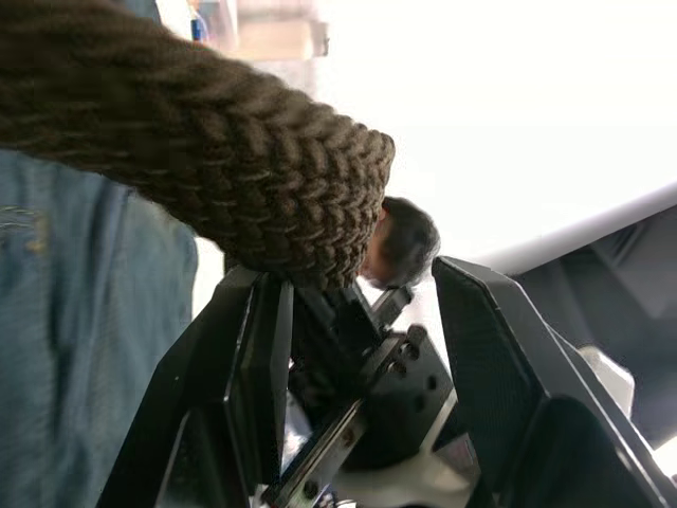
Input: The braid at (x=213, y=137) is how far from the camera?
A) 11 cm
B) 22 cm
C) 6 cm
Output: C) 6 cm
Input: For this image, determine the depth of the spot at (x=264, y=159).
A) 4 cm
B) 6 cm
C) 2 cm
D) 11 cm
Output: B) 6 cm
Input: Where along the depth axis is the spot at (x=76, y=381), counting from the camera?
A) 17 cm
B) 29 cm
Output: A) 17 cm
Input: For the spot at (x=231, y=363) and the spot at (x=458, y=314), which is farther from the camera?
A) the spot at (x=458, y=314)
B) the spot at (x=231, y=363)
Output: A) the spot at (x=458, y=314)
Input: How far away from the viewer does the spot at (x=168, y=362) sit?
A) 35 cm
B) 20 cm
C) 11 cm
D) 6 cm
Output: D) 6 cm
